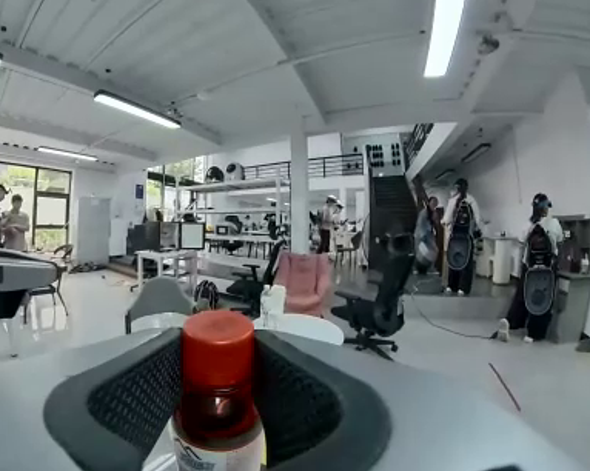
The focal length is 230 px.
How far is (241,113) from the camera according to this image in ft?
10.606

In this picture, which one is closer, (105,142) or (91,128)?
(91,128)

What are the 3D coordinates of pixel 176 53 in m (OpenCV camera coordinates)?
(-1.046, -1.834, 1.705)

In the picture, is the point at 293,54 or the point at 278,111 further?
the point at 278,111

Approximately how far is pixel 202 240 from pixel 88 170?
4.191 meters

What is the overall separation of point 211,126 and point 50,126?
9.969 ft

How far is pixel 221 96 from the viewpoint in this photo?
267.9 cm

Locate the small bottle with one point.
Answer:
[217,448]

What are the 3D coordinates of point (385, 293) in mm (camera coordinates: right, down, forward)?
(771, 478, 2001)

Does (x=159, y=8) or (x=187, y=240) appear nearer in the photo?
(x=159, y=8)

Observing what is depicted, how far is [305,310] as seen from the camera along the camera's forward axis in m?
2.633

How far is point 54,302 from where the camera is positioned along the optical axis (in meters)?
2.212

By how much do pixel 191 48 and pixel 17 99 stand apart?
106.92 inches

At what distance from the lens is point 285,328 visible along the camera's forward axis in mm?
1318

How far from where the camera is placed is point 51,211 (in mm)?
3749

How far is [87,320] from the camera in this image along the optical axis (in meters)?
2.101

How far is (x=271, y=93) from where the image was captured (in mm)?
2741

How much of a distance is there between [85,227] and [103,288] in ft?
7.493
